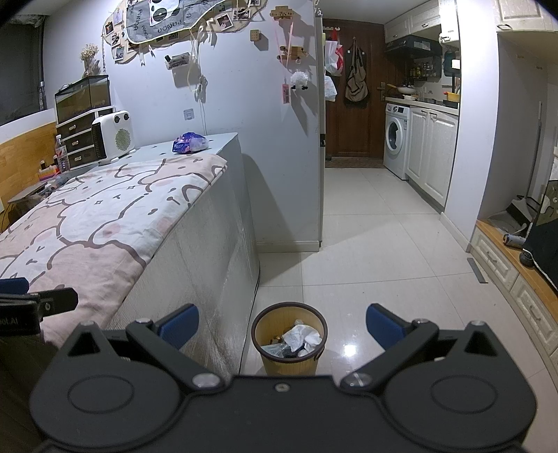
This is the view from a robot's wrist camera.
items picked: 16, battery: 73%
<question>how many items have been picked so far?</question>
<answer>16 items</answer>
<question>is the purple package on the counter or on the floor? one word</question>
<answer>Counter</answer>
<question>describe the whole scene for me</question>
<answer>It's an indoor space with a pale tiled floor and a long counter on the left, partly covered by a patterned cloth. A round bin with crumpled bags in it sits on the floor in the middle, with black gripper fingers in the foreground. Farther back there are white cabinets, a washing machine and a dark wooden door.</answer>
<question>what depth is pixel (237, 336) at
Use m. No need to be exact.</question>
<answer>0.9</answer>
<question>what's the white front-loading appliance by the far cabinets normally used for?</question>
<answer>Washing clothes</answer>
